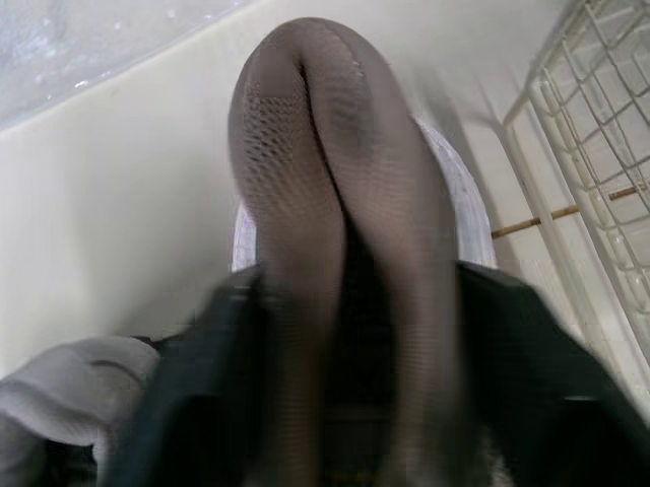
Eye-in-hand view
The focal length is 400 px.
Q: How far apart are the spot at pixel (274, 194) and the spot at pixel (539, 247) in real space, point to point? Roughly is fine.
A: 111 mm
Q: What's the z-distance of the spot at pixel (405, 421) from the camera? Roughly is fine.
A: 71 mm
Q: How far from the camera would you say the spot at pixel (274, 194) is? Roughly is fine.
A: 74 mm
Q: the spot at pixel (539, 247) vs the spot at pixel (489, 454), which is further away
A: the spot at pixel (539, 247)
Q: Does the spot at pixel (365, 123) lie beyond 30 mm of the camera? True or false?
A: true
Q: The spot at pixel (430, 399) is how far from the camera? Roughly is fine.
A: 70 mm
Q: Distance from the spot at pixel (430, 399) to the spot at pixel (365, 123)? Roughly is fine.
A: 51 mm
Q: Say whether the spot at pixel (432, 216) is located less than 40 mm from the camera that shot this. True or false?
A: false
